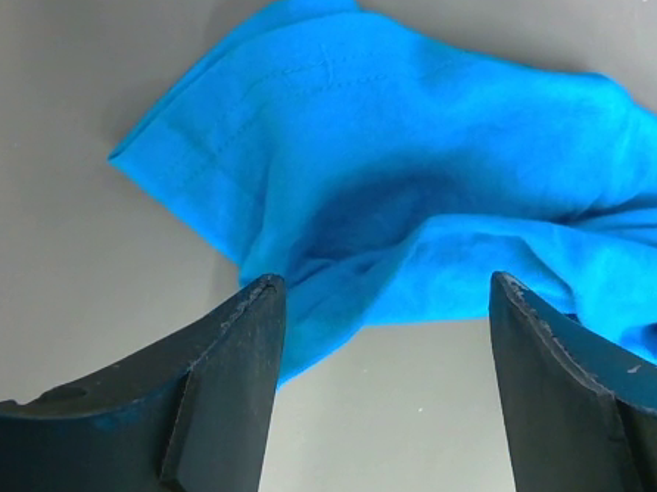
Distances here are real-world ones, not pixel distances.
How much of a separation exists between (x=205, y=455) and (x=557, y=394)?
5.4 centimetres

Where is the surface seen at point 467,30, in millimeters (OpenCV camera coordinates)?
(46, -72, 184)

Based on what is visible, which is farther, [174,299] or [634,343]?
[634,343]

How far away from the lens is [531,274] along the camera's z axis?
7.03 inches

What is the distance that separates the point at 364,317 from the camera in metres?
0.167

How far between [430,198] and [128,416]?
0.465 feet

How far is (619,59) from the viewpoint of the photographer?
0.203m

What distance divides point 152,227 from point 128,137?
0.029 meters

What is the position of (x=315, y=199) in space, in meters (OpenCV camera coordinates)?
(-0.003, -0.014, 0.168)

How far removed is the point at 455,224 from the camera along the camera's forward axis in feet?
0.544

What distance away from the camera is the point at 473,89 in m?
0.161

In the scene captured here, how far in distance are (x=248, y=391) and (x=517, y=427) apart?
55 millimetres

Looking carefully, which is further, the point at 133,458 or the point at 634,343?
the point at 634,343

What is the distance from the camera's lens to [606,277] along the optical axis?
0.583ft

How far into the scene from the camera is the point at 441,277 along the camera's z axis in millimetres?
176

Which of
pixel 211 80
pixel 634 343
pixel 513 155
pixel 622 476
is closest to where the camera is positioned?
pixel 622 476

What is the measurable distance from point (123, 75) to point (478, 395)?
7.21 inches

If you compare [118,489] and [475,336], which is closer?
[118,489]

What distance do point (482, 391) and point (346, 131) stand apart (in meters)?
0.142

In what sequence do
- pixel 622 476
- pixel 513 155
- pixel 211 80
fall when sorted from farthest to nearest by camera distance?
1. pixel 513 155
2. pixel 211 80
3. pixel 622 476

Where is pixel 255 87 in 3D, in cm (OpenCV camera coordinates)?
(-2.0, -4.3, 15.7)

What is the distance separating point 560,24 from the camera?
0.191 metres

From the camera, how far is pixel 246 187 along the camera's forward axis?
0.595 feet
